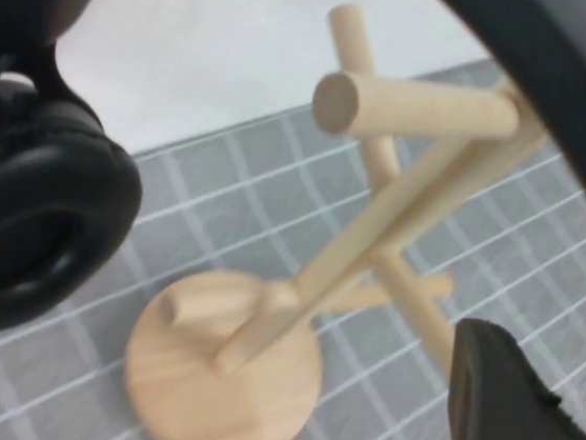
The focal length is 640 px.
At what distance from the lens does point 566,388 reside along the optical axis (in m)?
0.445

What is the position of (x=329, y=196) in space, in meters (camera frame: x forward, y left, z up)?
(0.469, -0.027, 0.018)

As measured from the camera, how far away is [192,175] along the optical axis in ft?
1.424

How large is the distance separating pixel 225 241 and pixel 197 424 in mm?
125

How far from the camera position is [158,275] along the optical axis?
1.290ft

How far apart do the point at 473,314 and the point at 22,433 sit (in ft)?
0.986

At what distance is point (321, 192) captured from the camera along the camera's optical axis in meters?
0.469

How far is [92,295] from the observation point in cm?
37.7

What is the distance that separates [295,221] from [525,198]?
8.20 inches

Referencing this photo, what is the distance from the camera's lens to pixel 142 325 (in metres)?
0.362

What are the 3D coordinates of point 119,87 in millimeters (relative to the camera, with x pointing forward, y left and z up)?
(361, 97, 74)

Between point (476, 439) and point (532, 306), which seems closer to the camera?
point (476, 439)

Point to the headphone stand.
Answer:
(395,214)

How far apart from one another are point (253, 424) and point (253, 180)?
0.572 ft

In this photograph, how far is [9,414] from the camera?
338 millimetres

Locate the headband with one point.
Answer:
(563, 66)

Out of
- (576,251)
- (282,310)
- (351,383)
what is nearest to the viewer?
(282,310)

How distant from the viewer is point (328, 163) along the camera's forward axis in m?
0.483
